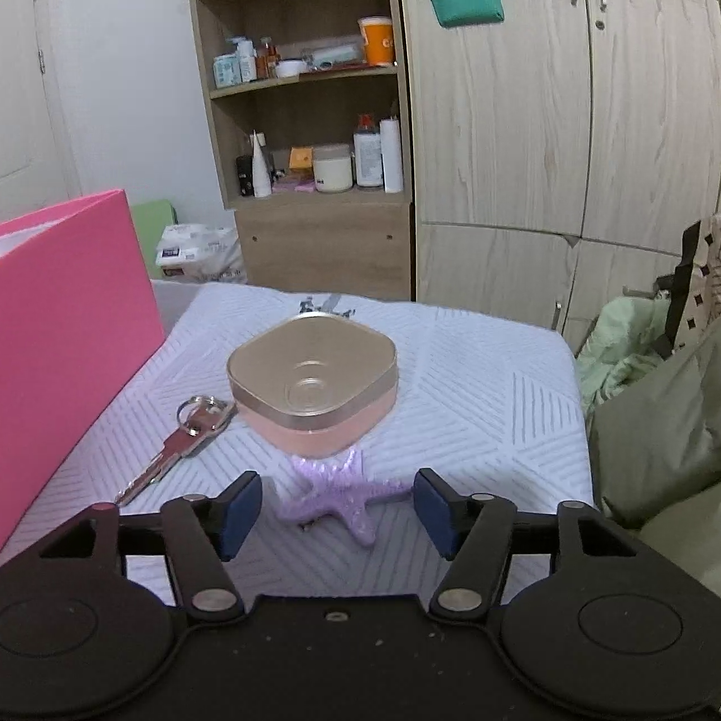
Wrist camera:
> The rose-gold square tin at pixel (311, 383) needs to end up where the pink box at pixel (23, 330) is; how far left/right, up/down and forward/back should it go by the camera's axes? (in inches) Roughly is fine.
5 inches to the left, then 1 inch up, then 1 inch back.
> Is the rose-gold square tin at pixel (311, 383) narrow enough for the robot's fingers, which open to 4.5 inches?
Yep.
